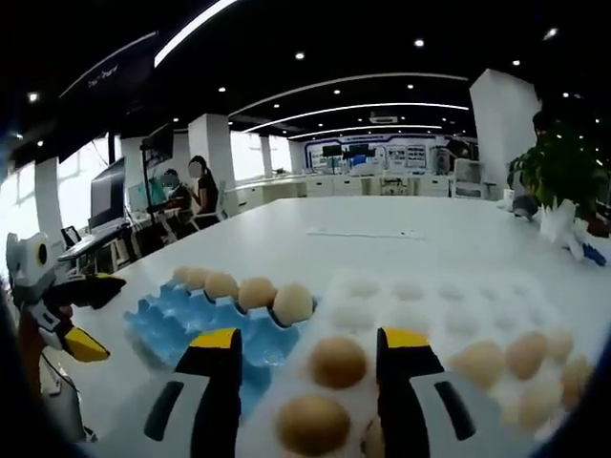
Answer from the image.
From where this photo was taken, how far away is the spot at (190, 146)? Give it in feet. Answer: Approximately 12.5 ft.
between the spot at (460, 283) and the spot at (284, 129) which is further from camera Answer: The spot at (284, 129).
Checking: how far is the spot at (162, 230) from my camera right now? Give it in feet. Answer: Approximately 5.7 ft.
